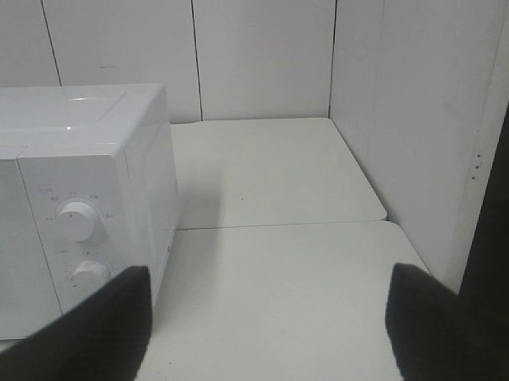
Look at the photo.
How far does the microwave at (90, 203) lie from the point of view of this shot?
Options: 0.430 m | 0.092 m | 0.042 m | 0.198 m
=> 0.430 m
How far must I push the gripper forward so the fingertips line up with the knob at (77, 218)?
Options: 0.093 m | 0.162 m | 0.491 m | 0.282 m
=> 0.282 m
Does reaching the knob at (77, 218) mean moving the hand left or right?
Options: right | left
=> left
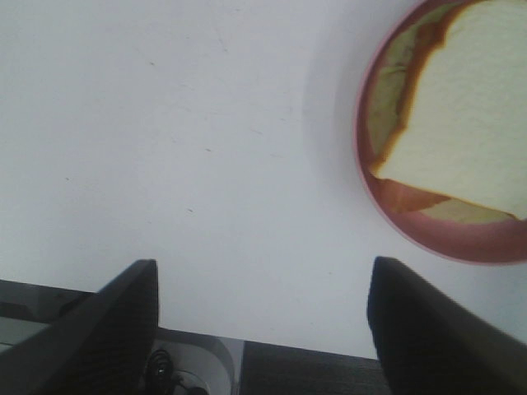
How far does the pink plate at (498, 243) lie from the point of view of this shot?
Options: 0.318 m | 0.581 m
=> 0.318 m
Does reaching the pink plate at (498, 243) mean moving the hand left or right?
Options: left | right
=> right
